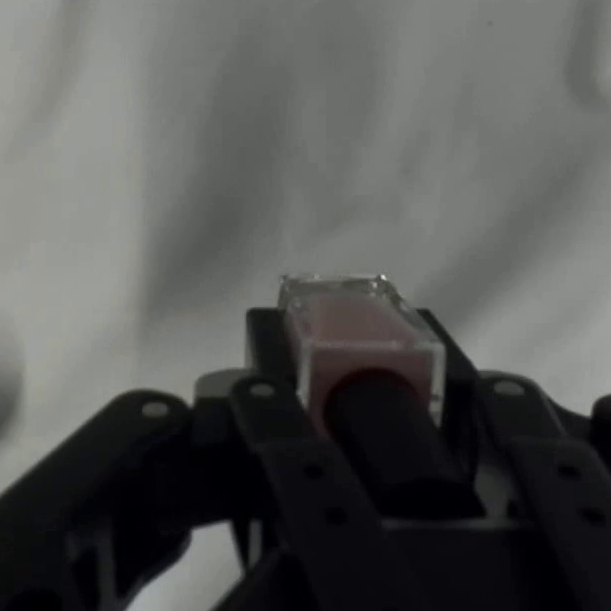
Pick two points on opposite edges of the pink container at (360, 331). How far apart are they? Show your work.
Actual size ≈ 2.9 cm
Edges: (292, 353), (445, 349)
Size in the image = √((445 − 292)² + (353 − 349)²) = 153 px
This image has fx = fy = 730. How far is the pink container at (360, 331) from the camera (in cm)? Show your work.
Depth = focal length × actual size / size in the image = 730 × 2.9 / 153 = 13.8 cm
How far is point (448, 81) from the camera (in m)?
0.22
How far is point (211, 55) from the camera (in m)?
0.22
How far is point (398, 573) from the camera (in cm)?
7.6
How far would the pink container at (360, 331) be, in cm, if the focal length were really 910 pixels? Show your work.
Depth = focal length × actual size / size in the image = 910 × 2.9 / 153 = 17.2 cm
